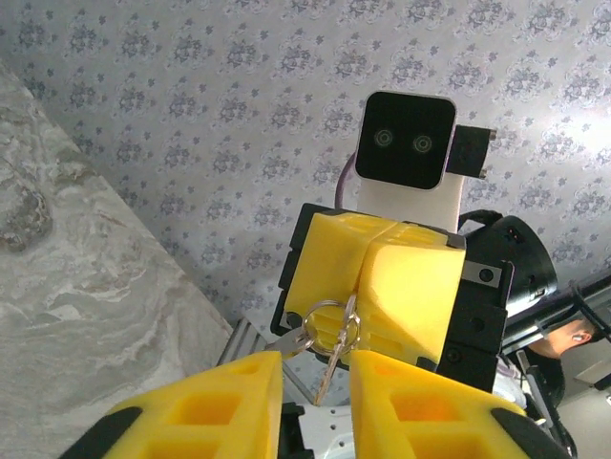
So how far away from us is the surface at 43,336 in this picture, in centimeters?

38.3 centimeters.

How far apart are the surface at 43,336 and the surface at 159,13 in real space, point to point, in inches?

19.3 inches.

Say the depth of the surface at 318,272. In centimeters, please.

10.9 centimeters.

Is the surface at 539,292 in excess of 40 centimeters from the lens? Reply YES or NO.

NO.

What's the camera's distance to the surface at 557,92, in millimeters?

567 millimeters.

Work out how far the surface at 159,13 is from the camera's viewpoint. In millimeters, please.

581 millimeters.

